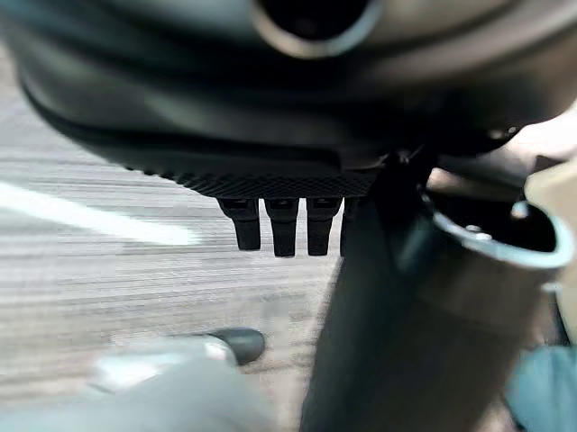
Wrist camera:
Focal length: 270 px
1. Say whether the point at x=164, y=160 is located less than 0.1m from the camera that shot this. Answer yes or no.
Yes.
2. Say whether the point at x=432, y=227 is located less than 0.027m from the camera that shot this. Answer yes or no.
No.
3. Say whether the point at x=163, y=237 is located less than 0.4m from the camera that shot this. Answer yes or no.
No.
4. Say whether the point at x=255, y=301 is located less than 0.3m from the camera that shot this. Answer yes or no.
No.
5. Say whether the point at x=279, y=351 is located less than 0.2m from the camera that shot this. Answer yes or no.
No.
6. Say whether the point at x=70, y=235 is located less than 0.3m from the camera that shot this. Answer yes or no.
No.
